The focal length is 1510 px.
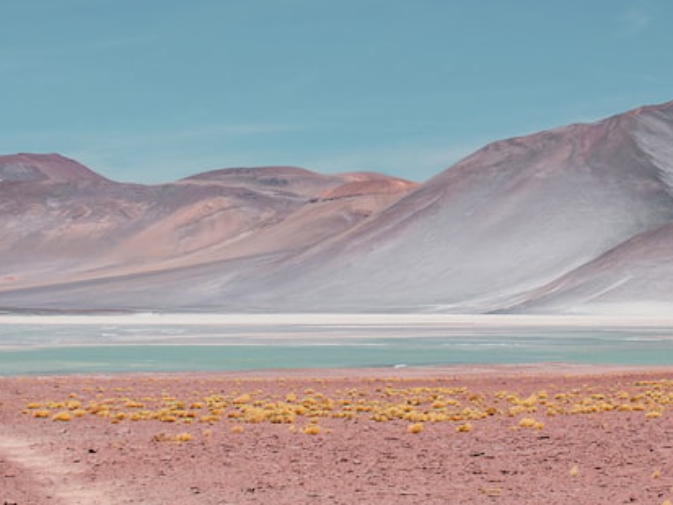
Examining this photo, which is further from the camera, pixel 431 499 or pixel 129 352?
pixel 129 352

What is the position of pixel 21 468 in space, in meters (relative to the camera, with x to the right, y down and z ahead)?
(-3.79, 2.60, 18.41)

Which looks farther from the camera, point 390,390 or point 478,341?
point 478,341

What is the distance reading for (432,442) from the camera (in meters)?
20.7

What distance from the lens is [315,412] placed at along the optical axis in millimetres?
25879

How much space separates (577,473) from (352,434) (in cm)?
544

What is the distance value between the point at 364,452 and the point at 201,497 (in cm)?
415

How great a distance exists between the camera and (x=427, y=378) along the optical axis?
40.8m

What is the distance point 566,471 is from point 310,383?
69.5 ft

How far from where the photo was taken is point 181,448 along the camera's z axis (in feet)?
66.3

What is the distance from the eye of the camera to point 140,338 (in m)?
80.0

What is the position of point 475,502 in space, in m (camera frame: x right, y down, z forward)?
(1.39, 2.50, 15.22)

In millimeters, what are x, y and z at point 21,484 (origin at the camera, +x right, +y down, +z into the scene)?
(-3472, 2562, 16885)

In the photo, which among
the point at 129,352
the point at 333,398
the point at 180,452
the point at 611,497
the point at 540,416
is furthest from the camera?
the point at 129,352

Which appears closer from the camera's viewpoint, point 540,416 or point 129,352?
point 540,416

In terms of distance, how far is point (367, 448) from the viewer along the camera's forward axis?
19.9m

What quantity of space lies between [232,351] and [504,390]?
30876 mm

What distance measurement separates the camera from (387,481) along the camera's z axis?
55.2 ft

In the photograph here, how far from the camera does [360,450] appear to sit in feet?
64.7

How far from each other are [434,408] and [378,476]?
10179 mm

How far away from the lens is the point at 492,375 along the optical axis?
43.1 meters

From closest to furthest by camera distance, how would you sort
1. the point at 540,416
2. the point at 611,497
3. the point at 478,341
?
the point at 611,497 < the point at 540,416 < the point at 478,341

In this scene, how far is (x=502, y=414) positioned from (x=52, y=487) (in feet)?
33.7
